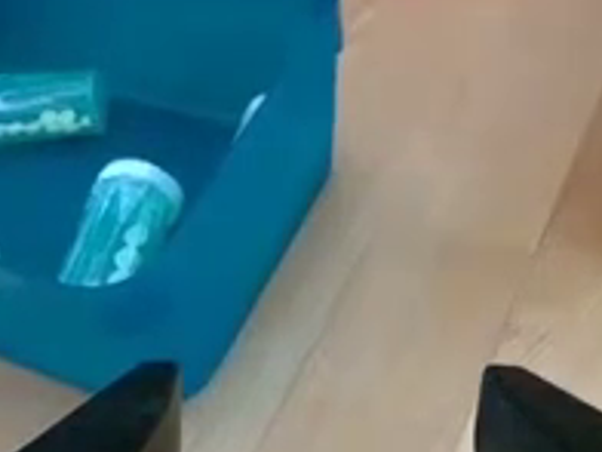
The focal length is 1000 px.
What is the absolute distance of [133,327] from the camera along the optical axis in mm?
235

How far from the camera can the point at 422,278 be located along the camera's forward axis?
293 millimetres

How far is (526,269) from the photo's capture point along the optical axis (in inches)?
11.43

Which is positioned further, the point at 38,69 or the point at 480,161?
the point at 38,69

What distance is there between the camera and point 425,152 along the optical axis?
32.7cm

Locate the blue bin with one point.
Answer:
(19, 170)

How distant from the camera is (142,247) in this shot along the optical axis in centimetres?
29.1

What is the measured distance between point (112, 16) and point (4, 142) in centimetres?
5.8

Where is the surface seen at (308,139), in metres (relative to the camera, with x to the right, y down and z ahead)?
(0.002, -0.025, 0.293)

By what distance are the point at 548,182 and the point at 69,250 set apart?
0.499ft

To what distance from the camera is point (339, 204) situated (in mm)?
316

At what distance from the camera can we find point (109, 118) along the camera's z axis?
353mm

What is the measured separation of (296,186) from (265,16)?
0.178 ft

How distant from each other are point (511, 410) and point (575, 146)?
239 mm

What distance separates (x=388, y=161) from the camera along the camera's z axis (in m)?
0.326

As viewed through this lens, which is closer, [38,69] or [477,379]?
[477,379]

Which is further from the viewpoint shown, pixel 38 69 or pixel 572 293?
pixel 38 69

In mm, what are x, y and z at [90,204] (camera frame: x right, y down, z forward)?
(-64, -6, 300)
